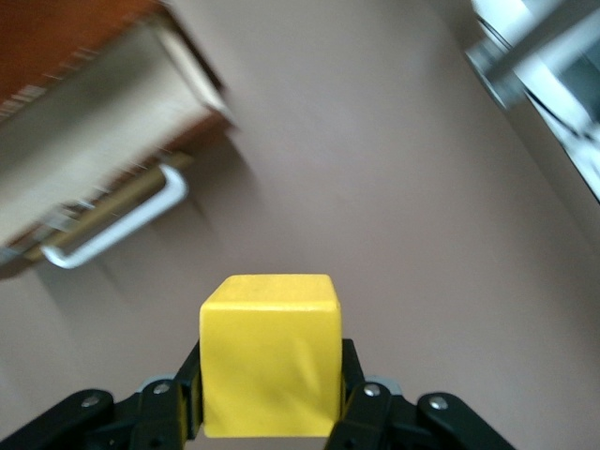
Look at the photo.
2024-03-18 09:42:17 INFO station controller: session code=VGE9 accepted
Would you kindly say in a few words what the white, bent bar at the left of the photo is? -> A white handle
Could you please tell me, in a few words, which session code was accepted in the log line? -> Session code VGE9
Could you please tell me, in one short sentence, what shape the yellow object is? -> It is roughly a cube.
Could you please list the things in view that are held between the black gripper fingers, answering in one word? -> Block
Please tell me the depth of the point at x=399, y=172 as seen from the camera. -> Roughly 20 in.
